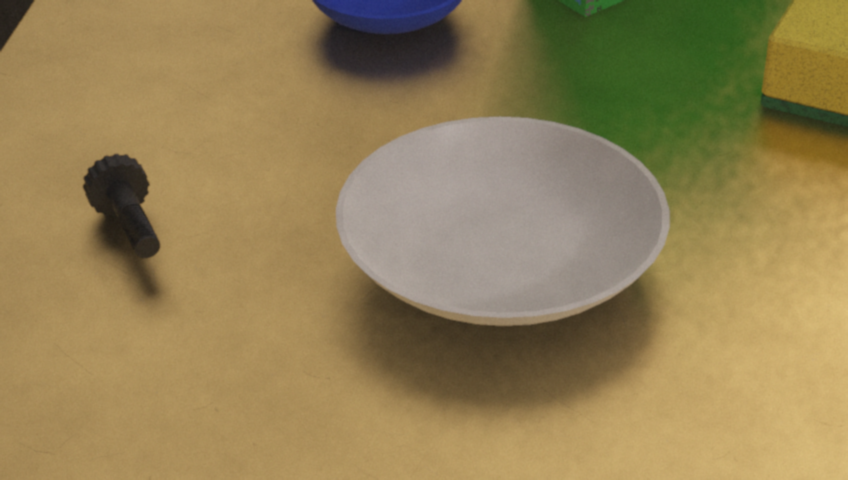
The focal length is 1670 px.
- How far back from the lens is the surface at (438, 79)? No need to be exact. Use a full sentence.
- The surface at (438, 79) appears at a camera distance of 85 centimeters.
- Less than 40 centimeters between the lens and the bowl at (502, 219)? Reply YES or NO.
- NO
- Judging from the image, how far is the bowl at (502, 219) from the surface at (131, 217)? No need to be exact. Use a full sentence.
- The bowl at (502, 219) and the surface at (131, 217) are 16 centimeters apart.
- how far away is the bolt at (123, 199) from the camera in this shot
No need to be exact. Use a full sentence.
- From the viewpoint of this photo, the bolt at (123, 199) is 74 centimeters away.
